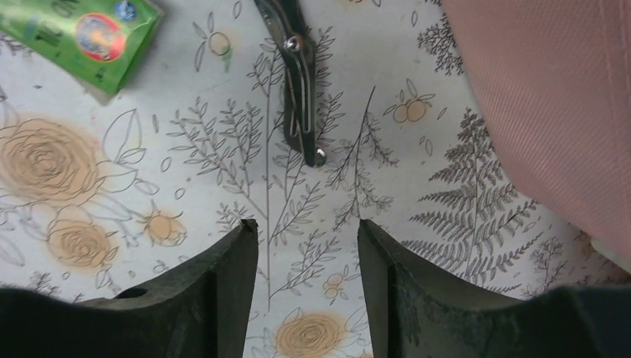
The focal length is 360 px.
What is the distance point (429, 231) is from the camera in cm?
20.8

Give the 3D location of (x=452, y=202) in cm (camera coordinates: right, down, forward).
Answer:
(7.7, 1.4, 20.3)

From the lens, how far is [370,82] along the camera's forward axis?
161 millimetres

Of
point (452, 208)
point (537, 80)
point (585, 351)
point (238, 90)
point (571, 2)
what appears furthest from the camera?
point (452, 208)

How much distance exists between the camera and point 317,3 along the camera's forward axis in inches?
5.60

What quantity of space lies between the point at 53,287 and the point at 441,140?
0.682ft

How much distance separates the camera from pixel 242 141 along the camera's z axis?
161mm

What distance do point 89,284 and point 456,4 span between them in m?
0.213

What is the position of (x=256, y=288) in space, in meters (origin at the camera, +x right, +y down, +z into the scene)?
(-0.033, 0.062, 0.200)

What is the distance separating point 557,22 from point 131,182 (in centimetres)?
16.7

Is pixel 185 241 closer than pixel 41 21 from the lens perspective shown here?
No

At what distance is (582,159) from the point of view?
0.124m

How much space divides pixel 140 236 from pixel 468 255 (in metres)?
0.189

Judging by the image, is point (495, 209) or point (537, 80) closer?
point (537, 80)

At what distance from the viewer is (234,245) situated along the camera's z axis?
110mm

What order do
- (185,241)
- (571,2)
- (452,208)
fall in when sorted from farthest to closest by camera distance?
(452,208), (185,241), (571,2)

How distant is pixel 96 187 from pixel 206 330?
113 mm

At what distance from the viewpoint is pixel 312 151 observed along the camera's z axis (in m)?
0.169

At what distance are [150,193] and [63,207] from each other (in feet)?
0.125

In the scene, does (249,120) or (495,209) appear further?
(495,209)

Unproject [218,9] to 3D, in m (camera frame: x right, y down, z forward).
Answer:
(-0.037, -0.064, 0.135)

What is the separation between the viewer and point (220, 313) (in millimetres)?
85

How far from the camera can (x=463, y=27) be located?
5.79 inches
